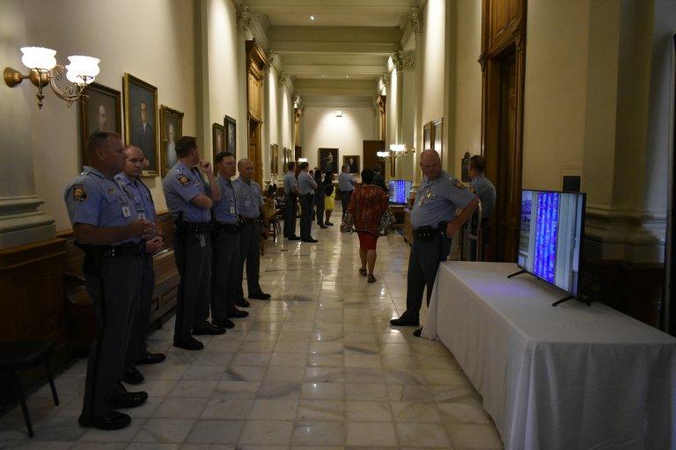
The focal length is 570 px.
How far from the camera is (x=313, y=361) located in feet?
14.5

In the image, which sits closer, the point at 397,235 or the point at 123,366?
the point at 123,366

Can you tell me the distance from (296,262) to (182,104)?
3039 millimetres

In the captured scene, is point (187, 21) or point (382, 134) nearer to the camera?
point (187, 21)

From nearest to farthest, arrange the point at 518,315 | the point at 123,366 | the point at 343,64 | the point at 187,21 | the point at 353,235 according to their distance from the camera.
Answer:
the point at 518,315, the point at 123,366, the point at 187,21, the point at 353,235, the point at 343,64

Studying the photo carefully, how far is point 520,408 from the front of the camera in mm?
2541

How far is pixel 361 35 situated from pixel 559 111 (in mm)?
11945

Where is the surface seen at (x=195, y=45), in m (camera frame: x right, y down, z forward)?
(-2.21, -2.80, 8.79)

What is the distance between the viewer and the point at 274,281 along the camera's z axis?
764cm

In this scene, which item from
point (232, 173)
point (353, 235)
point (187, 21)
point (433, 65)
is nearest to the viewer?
point (232, 173)

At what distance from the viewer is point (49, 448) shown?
2.98m

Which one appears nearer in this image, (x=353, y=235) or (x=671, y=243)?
(x=671, y=243)

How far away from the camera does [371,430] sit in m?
3.23

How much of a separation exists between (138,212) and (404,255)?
689 centimetres

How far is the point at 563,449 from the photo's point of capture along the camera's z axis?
8.47 ft

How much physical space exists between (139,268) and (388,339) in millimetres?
2407

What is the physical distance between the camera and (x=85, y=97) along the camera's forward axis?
14.6 ft

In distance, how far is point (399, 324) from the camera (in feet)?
17.7

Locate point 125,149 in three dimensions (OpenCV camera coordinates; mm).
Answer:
(-1369, -485, 3639)

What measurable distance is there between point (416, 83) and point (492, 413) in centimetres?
1019

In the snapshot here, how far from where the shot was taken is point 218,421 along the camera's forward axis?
334 cm

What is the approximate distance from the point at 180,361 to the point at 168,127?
3773 mm

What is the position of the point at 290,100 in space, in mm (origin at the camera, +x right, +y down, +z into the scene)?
(-1971, -5117, 23219)
